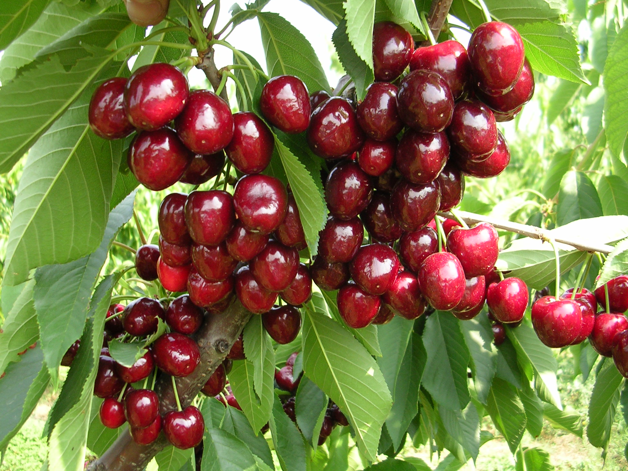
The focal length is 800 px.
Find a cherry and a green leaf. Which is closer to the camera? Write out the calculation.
Cherry: at (496, 56), depth: about 30.5 cm
Green leaf: at (346, 378), depth: about 38.3 cm
Depths: 30.5 < 38.3
Closer to the camera: cherry
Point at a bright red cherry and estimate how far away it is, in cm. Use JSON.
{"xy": [155, 95], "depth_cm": 29.1}
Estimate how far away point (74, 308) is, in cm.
36.2
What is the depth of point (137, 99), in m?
0.290
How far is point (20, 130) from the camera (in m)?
0.309
